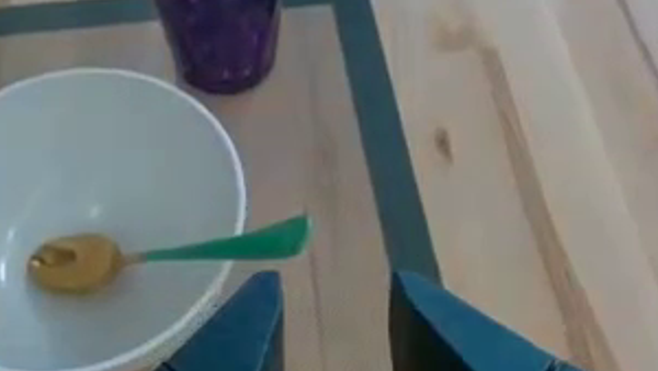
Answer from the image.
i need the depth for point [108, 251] roughly 0.342 m
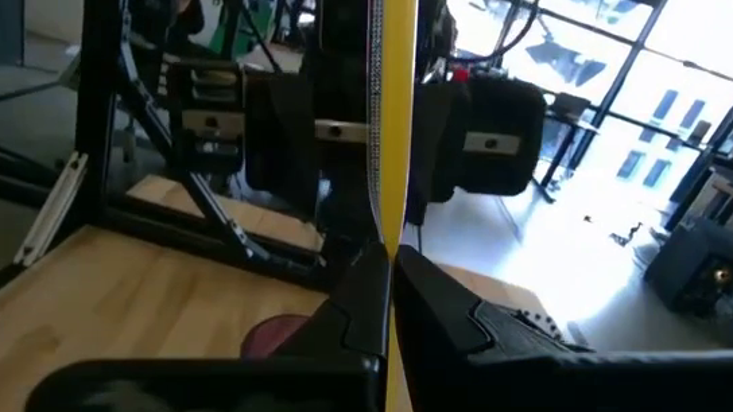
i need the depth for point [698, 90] roughly 4.026 m
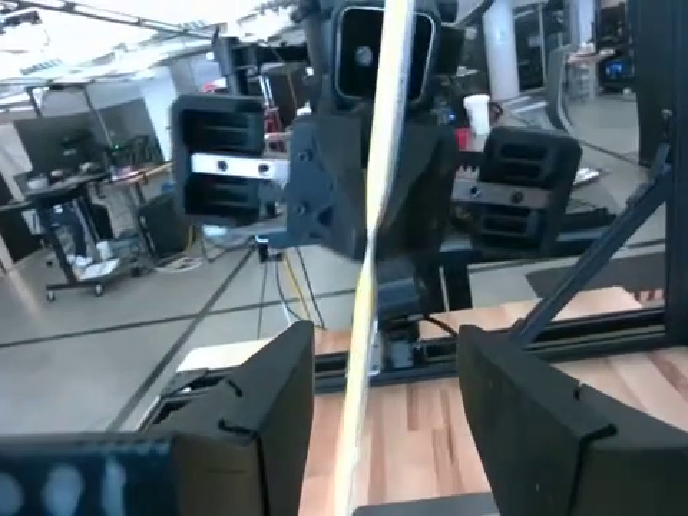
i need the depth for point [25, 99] roughly 4.745 m
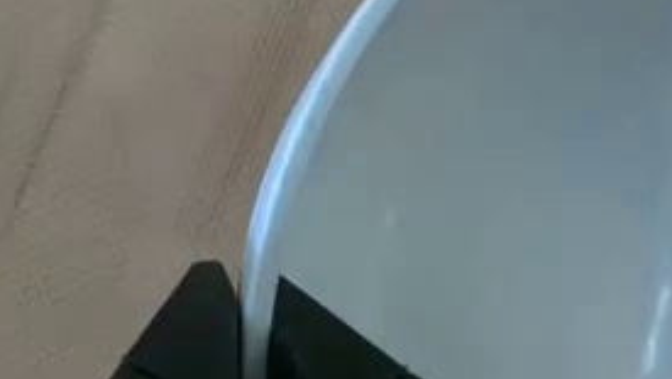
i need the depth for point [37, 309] roughly 0.169 m
